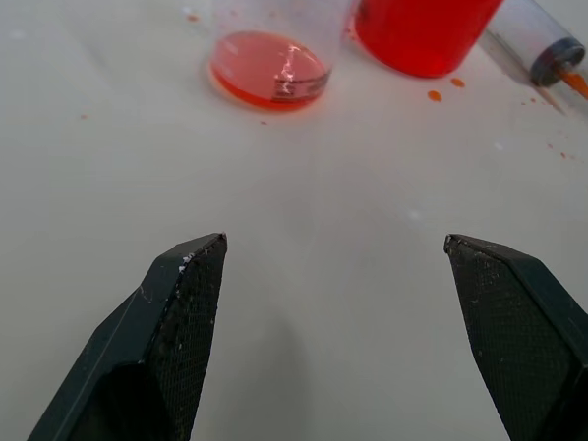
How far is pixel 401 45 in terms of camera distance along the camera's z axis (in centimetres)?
24.0

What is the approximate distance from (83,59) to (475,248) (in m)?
0.196

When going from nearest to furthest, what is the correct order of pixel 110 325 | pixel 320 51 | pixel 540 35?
pixel 110 325
pixel 320 51
pixel 540 35

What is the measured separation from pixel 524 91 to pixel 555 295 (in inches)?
10.95

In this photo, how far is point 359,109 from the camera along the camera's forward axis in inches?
8.71

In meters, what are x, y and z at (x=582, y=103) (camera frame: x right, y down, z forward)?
(0.230, -0.094, 0.301)

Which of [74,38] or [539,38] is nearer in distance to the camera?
[74,38]

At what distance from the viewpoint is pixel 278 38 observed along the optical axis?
217 mm

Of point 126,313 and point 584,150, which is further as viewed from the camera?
point 584,150

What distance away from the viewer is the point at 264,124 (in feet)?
0.639

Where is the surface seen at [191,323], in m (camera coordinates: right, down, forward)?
(-0.020, 0.020, 0.074)

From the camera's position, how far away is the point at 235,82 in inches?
7.70

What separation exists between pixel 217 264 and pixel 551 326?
0.069 metres

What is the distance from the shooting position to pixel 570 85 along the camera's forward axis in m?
0.312

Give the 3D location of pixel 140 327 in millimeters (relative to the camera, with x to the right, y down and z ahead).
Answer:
(-25, 17, 62)

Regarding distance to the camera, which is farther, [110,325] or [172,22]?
[172,22]

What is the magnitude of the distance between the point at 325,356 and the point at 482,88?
238 mm

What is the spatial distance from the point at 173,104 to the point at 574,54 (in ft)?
0.958

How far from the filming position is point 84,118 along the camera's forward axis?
166 millimetres

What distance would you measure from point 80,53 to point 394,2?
0.176 m

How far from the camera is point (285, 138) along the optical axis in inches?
7.57

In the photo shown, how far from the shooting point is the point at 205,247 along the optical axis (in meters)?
0.087

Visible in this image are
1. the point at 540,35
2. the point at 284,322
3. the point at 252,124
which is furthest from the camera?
the point at 540,35
